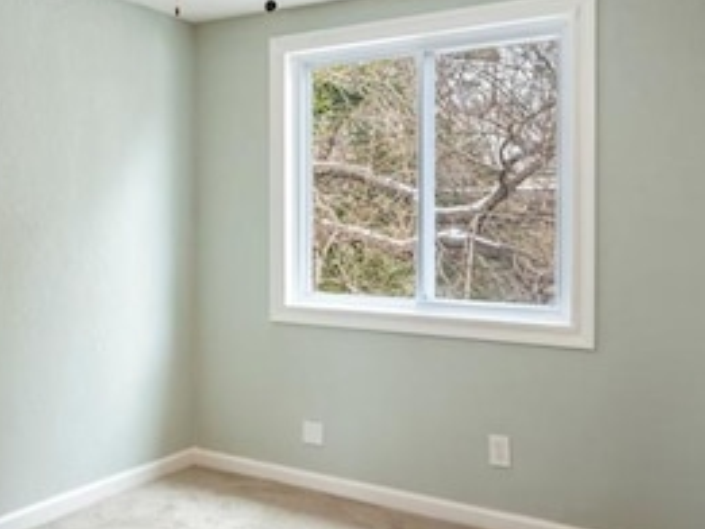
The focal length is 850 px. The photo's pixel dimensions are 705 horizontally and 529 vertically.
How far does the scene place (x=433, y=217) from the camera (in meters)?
3.85

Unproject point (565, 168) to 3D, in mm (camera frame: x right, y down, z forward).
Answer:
(792, -374, 3525)

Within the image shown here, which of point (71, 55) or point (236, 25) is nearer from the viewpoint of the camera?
point (71, 55)

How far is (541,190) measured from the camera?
3.64 meters

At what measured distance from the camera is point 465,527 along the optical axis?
3619 mm

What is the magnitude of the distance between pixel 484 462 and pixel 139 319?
1.62 meters

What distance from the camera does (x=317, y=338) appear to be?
13.0 feet

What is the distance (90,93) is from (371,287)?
155 cm

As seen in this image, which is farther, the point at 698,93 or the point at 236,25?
the point at 236,25

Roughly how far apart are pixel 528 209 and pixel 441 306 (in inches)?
21.5

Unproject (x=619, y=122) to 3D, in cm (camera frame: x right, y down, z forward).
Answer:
(95, -52, 338)

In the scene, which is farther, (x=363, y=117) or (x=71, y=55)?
(x=363, y=117)

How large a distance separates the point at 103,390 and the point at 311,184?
1388 millimetres

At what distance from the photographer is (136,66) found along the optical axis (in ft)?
12.4

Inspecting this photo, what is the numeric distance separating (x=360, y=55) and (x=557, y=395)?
1.70m

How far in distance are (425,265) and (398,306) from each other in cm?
23

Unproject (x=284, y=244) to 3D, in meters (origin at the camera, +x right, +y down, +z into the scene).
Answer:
(-0.34, -0.10, 4.03)

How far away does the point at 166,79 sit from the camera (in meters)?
3.98

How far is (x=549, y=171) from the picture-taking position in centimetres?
363

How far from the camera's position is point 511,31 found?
363 centimetres

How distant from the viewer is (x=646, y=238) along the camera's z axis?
3361 mm
